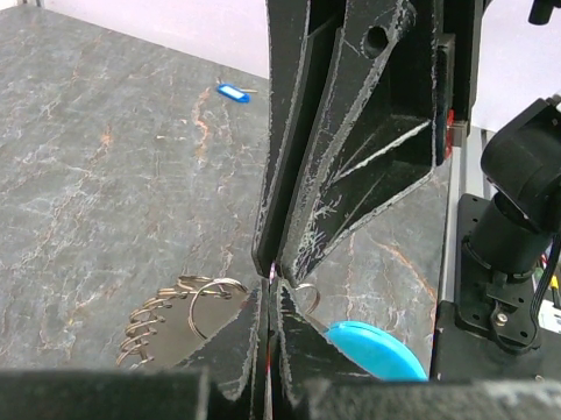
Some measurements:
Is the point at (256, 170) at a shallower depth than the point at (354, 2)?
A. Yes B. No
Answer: B
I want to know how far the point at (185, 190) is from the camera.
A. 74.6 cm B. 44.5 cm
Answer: B
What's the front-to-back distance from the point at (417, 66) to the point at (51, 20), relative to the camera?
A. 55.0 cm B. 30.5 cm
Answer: A
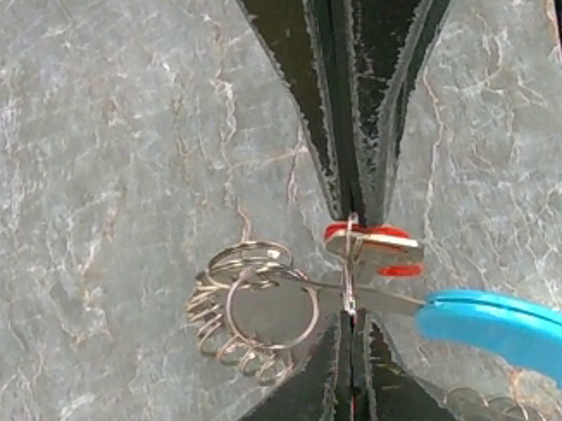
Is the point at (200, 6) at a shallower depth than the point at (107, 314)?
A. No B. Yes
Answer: A
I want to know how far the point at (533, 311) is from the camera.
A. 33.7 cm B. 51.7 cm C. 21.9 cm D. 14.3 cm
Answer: D
